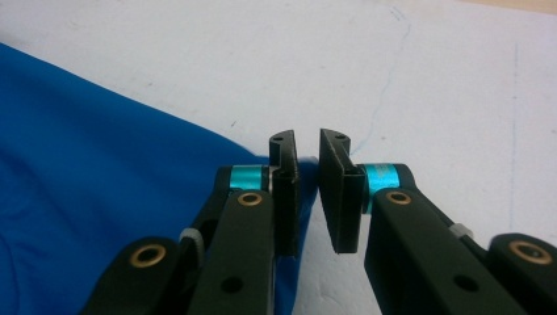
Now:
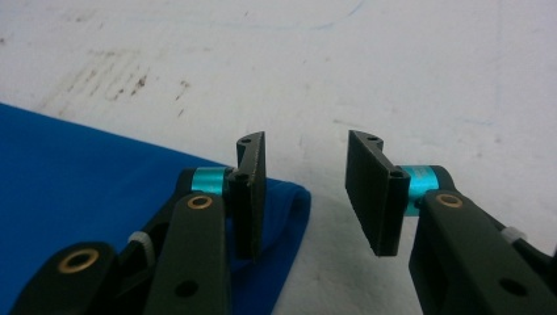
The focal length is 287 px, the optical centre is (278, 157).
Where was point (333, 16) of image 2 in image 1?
hidden
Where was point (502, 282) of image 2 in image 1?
on the gripper
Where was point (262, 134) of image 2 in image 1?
on the gripper
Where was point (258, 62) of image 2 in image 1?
hidden
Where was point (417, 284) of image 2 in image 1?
on the gripper
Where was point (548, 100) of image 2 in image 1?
out of view
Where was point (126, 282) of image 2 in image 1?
on the gripper
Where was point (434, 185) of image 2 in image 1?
on the gripper
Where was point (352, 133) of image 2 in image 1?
on the gripper
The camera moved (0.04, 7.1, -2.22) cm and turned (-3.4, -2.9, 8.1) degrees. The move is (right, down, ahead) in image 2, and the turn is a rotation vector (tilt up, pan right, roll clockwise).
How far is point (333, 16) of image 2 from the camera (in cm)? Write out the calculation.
In image 1: hidden, so can't triangulate
Estimated depth: about 17.5 cm
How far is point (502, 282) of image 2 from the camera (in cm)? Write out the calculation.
In image 1: it moves with the camera, so can't triangulate
Estimated depth: about 4.8 cm
